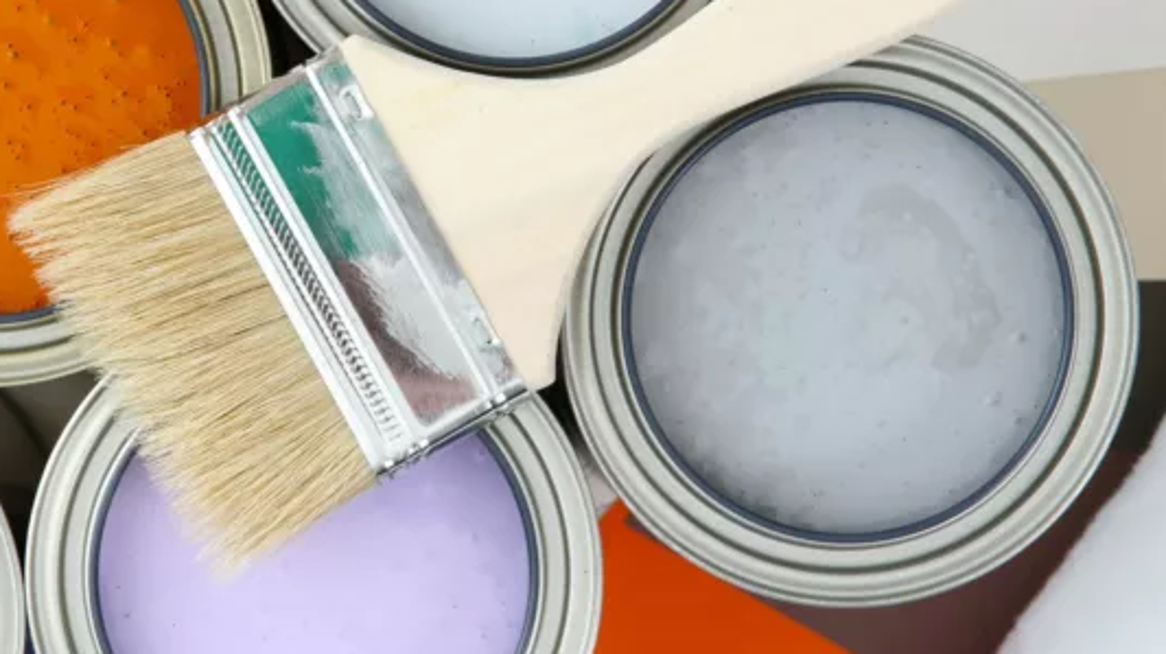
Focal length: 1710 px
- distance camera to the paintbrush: 303 mm
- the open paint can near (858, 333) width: 111 mm
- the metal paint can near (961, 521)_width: 107 mm
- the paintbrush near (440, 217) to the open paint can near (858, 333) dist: 87 mm
